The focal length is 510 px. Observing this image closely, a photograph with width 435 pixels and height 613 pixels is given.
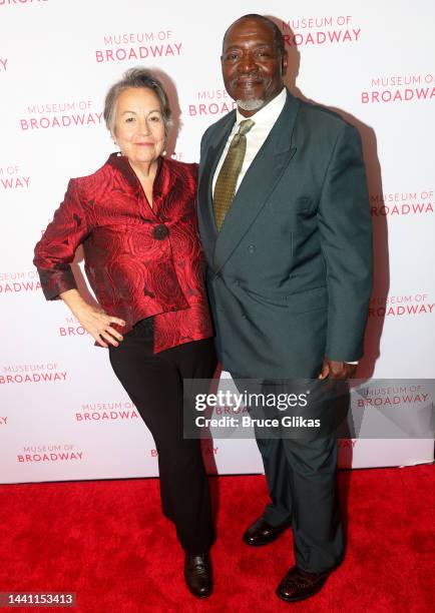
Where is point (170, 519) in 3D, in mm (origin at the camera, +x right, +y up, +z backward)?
(-219, -1001, -2416)

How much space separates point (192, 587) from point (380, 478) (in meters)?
1.16

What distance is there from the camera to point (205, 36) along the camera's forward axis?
206 centimetres

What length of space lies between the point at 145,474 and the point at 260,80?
211cm

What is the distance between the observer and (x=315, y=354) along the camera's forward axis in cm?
178

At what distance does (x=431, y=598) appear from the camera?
1.98 meters

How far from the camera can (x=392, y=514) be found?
2.41 meters

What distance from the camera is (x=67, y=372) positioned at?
263cm

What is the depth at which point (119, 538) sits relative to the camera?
7.91ft

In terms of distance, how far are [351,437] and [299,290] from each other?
4.42 ft

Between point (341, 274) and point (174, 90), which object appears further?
point (174, 90)

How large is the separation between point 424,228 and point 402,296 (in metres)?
0.34

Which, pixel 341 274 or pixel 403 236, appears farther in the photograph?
pixel 403 236

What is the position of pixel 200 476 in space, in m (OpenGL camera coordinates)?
(-0.06, -0.65, -1.98)

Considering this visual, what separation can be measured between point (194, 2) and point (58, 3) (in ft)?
1.78

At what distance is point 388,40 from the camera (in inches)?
80.6

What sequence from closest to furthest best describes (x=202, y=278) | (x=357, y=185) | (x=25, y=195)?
(x=357, y=185) < (x=202, y=278) < (x=25, y=195)

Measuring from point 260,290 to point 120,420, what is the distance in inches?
53.6

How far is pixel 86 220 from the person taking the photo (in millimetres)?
1812

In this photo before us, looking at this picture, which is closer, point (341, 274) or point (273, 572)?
point (341, 274)

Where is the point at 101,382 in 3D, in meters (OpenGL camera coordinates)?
(-0.60, -0.39, -2.65)

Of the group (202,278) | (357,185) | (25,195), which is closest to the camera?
(357,185)

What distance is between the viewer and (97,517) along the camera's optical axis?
2.56 meters
